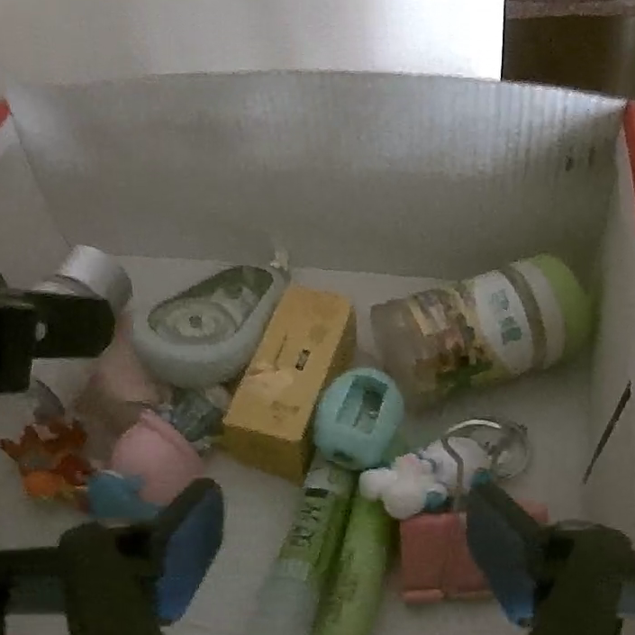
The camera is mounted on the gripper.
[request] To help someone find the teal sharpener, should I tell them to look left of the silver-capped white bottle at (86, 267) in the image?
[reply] no
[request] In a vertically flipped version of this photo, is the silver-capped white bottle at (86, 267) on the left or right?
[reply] left
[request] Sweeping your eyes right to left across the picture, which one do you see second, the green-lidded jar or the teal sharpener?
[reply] the teal sharpener
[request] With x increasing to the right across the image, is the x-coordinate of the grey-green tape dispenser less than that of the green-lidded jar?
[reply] yes
